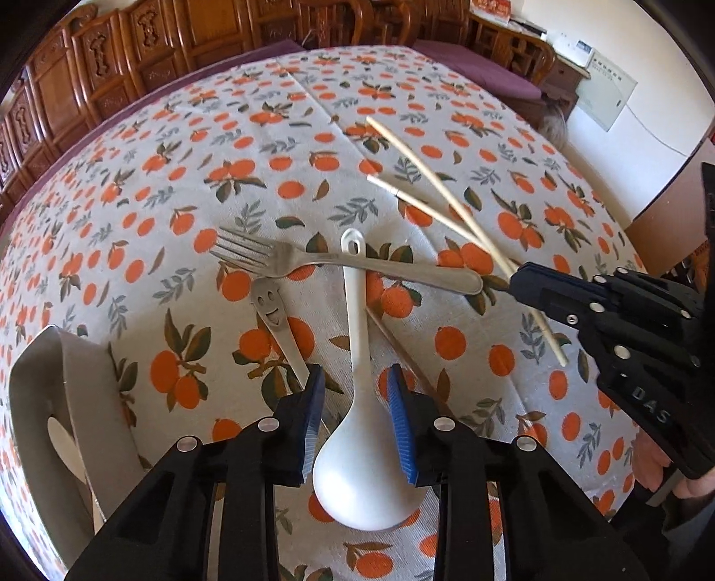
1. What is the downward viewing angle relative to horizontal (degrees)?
65 degrees
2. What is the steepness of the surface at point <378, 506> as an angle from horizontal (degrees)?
21 degrees
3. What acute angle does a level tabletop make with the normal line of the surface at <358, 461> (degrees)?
71 degrees
